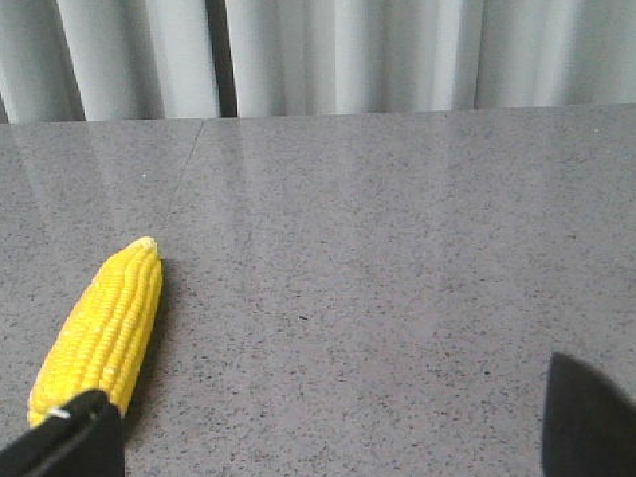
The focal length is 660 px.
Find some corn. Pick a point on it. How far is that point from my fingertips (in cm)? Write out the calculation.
Where the fingertips would meet: at (341, 431), depth ≈ 11.7 cm
Corn: at (97, 352), depth ≈ 35.9 cm
Ahead = object depth - fingertip depth = 35.9 - 11.7 = 24.2 cm
Right of the fingertips ≈ -12.6 cm
Down from the fingertips ≈ 2.3 cm
Total distance = sqrt(ahead^2 + right^2 + down^2) = sqrt(24.2^2 + (-12.6)^2 + 2.3^2) = 27.4 cm
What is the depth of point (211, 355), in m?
0.421
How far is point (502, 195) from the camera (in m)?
0.579
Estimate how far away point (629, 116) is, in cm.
71.2
